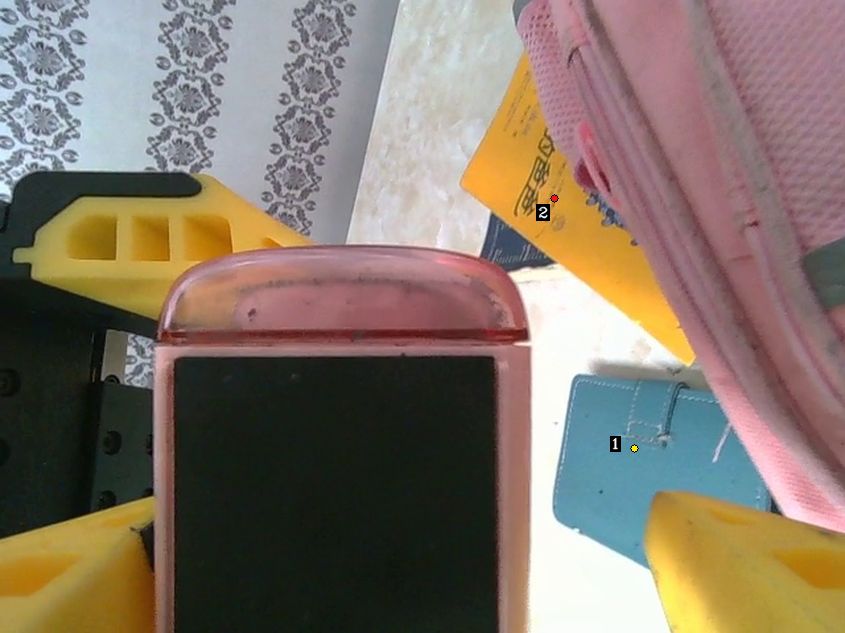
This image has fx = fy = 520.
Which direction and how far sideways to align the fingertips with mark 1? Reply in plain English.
I need to move sideways to line up with mark 1, and the move is 3.6 in to the right.

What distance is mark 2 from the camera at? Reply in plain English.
Measured from the camera, mark 2 is 10.9 in away.

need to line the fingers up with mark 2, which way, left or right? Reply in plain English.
Compared with the jaws, mark 2 is off to the right.

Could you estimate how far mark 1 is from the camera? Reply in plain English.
The depth of mark 1 is 8.9 in.

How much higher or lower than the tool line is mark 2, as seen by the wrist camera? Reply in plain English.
In the gripper's frame, mark 2 sits relative to its pointing line, up or down, at 0.3 in up.

